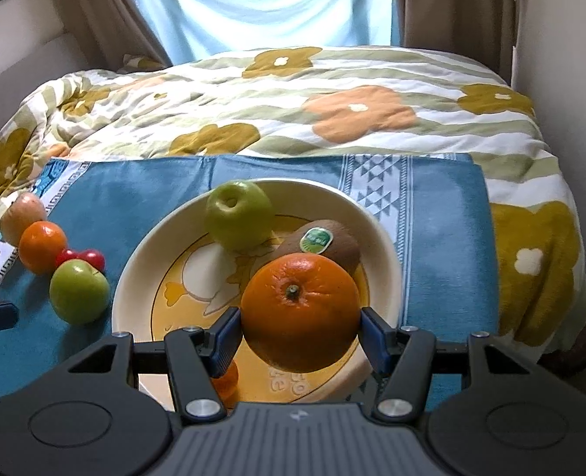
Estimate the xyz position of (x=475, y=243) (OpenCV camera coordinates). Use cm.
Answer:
(14.4, 0.4, 23.0)

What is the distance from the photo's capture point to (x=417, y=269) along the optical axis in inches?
9.00

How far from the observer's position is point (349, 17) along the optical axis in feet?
4.081

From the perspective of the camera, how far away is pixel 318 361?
124 millimetres

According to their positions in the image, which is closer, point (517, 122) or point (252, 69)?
point (517, 122)

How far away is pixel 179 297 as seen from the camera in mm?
245

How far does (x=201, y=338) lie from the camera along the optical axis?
0.335 feet

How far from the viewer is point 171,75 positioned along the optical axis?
1.135 metres

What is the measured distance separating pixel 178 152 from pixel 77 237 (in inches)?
20.40

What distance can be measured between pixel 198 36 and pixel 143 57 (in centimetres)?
34.5

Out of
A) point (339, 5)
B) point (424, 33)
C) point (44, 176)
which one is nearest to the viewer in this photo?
point (44, 176)

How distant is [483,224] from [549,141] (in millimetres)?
929

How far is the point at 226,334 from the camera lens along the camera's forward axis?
4.45 inches

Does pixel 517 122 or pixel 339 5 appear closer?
pixel 517 122

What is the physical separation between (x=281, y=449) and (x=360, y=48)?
124.5 cm

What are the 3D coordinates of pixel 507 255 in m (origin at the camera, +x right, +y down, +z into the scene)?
(0.329, 0.027, 0.423)

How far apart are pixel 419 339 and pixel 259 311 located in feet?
0.204

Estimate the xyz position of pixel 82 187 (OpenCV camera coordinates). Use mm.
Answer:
(-306, -73, 401)

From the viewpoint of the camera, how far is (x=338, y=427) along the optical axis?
0.172 ft

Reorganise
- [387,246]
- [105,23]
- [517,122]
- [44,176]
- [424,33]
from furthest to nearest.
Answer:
[105,23] → [424,33] → [517,122] → [44,176] → [387,246]

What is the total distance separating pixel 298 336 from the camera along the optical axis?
11.9 centimetres

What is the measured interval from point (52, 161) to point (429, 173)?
60.4cm
